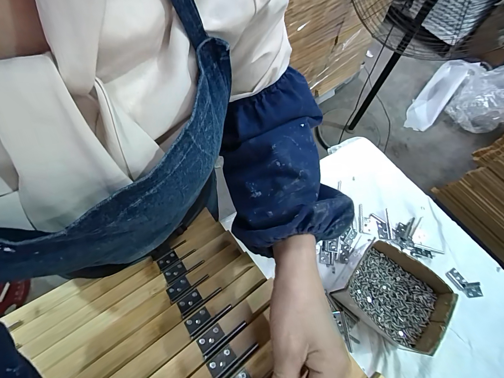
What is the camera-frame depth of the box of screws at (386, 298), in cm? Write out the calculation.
Edge pixels: (342, 272), (442, 338)
Physical span across the view ≈ 17.9 cm
Apparent span = √((442 - 342)² + (338 - 272)²) = 120 px
Focal length ≈ 240 px
Depth = focal length × physical span / apparent span = 240 × 17.9 / 120 = 35.8 cm
